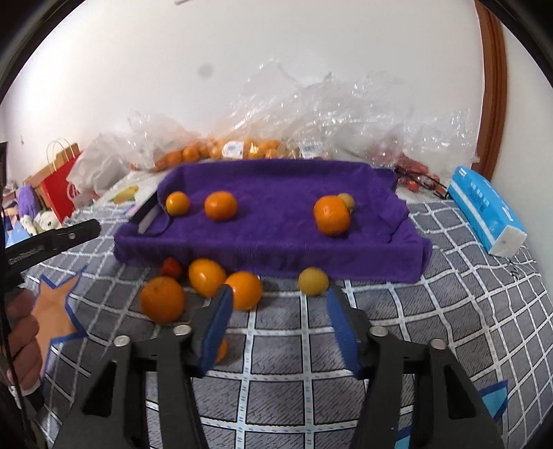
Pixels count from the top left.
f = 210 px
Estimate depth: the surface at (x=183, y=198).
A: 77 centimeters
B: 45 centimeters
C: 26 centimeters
C
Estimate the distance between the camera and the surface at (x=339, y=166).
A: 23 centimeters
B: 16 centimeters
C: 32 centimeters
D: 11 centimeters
C
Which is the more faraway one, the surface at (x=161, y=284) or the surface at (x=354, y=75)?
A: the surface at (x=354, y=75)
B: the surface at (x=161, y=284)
A
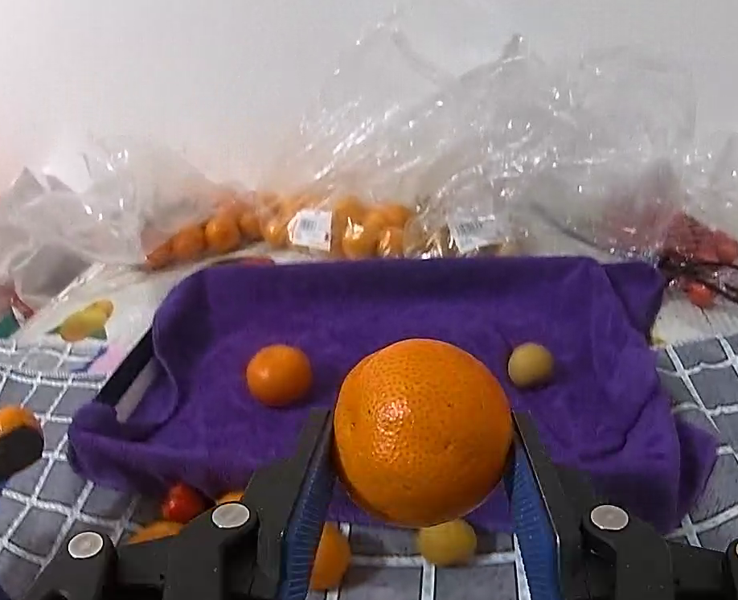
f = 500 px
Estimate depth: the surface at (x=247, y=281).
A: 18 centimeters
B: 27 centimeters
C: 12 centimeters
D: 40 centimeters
D
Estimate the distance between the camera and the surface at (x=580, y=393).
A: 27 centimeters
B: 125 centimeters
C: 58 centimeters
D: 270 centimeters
A
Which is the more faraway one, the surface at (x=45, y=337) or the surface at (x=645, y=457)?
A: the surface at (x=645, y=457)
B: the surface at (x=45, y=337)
B
